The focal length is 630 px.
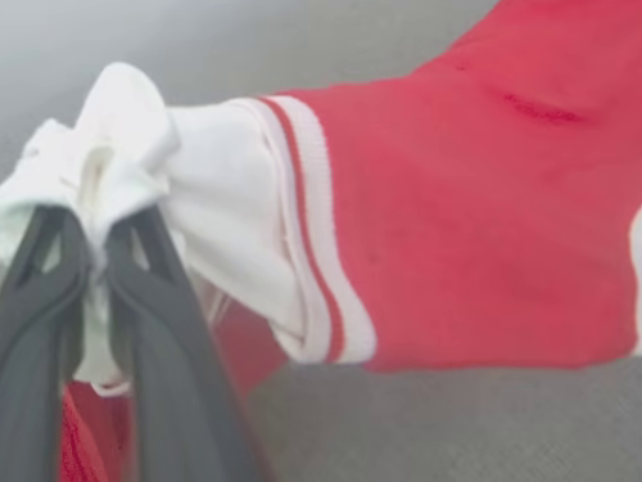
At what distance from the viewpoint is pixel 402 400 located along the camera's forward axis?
36.0 centimetres

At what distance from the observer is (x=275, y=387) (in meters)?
0.35

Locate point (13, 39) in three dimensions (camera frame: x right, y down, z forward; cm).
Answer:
(-30.9, -20.6, 58.2)

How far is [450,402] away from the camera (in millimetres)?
365

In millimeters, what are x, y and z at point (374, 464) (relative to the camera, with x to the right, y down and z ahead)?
(22, 105, 339)

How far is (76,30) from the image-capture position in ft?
2.08

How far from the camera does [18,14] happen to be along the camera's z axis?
0.57m

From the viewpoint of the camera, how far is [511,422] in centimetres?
36.6

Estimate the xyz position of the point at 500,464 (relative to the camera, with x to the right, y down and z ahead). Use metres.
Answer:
(0.080, 0.104, 0.353)

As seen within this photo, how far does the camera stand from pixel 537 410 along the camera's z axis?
0.37 metres

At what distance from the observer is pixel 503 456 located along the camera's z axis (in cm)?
35.5

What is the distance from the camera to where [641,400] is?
388 mm
